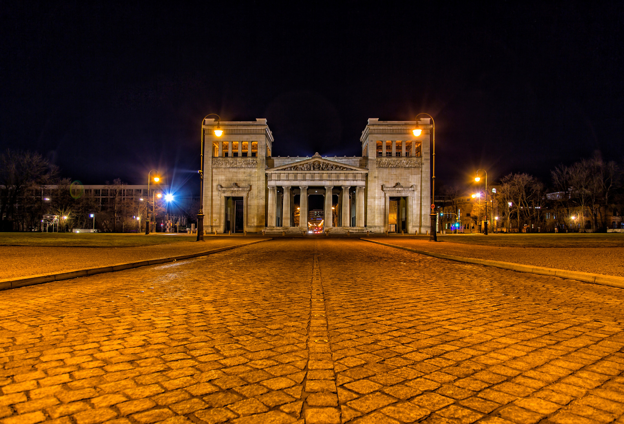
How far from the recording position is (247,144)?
64312mm

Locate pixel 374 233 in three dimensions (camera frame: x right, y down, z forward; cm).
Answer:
(1040, 352, 5950)

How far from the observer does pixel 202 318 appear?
5.08 meters

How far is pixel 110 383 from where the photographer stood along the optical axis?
9.57ft

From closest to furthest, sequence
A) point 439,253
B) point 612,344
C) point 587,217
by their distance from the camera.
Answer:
point 612,344 < point 439,253 < point 587,217

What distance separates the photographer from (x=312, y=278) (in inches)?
360

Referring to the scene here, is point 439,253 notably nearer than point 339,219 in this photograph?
Yes

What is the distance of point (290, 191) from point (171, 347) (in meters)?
60.0

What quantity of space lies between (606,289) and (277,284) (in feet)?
23.6

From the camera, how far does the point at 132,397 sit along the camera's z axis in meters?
2.68

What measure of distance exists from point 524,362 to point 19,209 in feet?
219

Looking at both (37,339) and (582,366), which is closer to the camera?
(582,366)

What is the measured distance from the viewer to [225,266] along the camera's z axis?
11977mm

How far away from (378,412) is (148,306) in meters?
4.69

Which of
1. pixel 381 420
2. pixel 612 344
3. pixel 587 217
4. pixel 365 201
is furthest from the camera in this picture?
pixel 587 217

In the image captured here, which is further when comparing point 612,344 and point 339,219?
point 339,219

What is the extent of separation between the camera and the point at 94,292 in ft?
23.3

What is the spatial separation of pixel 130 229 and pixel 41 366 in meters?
78.6

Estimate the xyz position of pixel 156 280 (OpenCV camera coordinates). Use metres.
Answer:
(-3.88, 1.71, 8.85)

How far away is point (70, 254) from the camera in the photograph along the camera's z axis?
1399cm

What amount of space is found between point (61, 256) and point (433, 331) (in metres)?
14.2

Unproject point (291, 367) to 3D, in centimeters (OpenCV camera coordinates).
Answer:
(-18, 141, 322)

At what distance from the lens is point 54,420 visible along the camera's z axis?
234cm
